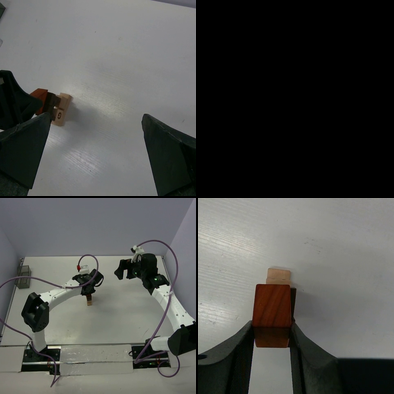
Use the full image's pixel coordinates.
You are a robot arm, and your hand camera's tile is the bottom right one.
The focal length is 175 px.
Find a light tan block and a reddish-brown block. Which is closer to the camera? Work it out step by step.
Light tan block: pixel (278, 276), depth ≈ 23.4 cm
Reddish-brown block: pixel (272, 312), depth ≈ 14.0 cm
Compare the depths: 14.0 < 23.4
Closer to the camera: reddish-brown block
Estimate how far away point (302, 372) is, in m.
0.071
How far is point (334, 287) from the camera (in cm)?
25.6
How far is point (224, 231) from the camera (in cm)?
23.6
